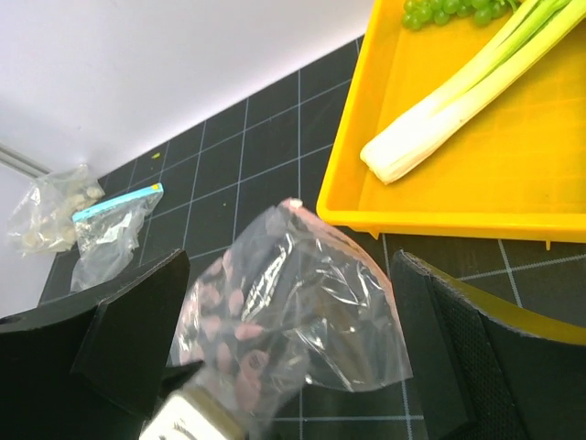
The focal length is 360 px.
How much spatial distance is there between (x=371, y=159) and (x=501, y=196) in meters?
0.130

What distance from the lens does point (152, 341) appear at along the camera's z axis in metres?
0.112

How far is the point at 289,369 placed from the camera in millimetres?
346

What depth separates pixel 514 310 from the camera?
8.3cm

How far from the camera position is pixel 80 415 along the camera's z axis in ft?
0.261

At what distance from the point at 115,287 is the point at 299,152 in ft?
1.398

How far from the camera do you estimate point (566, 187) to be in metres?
0.305

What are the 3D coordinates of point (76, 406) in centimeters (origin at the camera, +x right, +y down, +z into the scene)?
(-4.8, 4.1, 7.8)

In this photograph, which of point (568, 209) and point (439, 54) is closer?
point (568, 209)

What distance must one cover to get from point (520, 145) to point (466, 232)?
0.362 ft

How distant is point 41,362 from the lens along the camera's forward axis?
6.9 centimetres

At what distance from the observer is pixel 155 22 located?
55.3 cm

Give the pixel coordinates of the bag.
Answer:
[302,303]

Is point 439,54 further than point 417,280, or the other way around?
point 439,54

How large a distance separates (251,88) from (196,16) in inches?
5.75

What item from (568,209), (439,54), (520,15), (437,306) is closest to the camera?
(437,306)

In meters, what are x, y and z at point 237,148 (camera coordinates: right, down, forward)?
(-0.095, -0.117, 0.597)

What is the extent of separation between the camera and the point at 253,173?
1.792 ft
